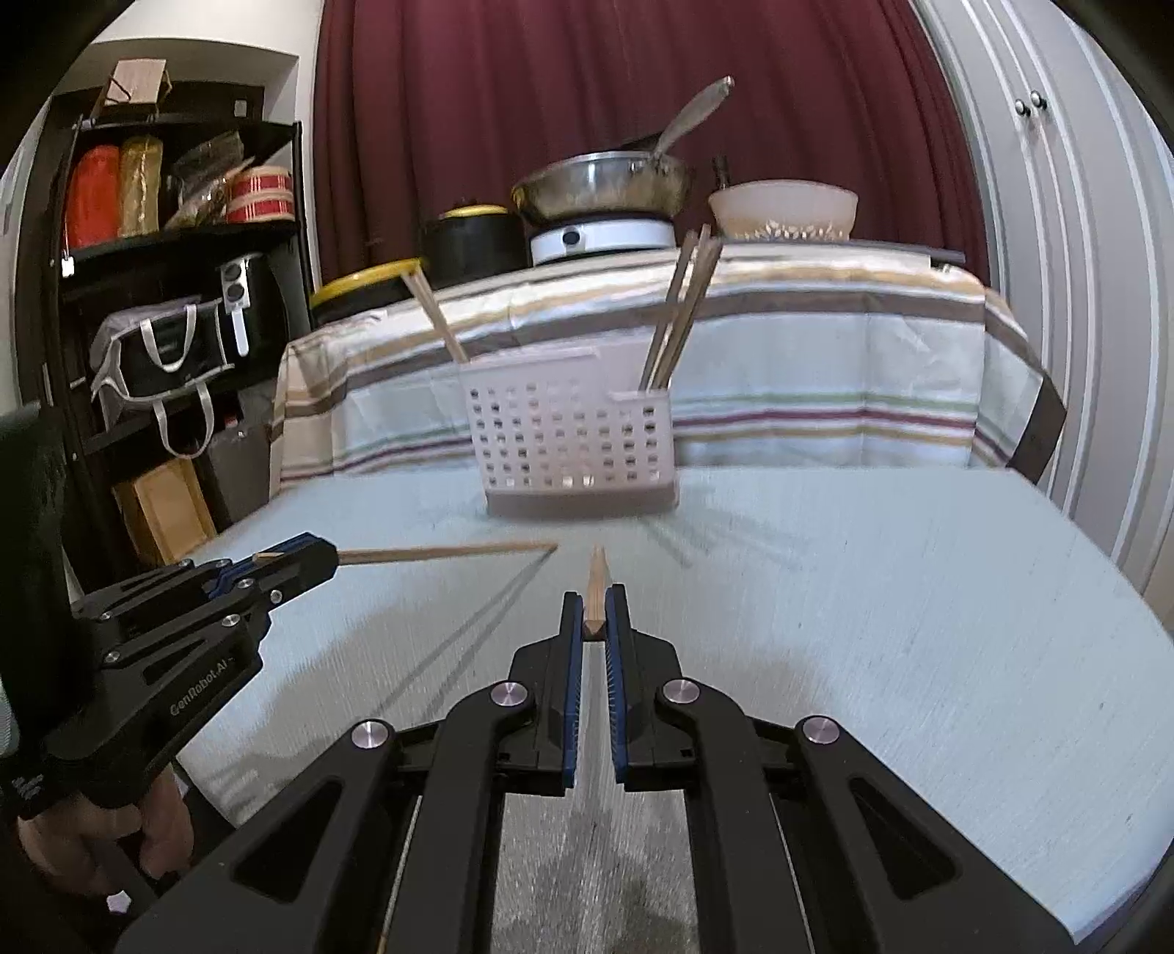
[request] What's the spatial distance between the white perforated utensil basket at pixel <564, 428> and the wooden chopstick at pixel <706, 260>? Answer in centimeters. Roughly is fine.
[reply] 18
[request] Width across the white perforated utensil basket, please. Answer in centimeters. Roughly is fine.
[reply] 18
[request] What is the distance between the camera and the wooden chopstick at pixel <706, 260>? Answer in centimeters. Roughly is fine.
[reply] 26
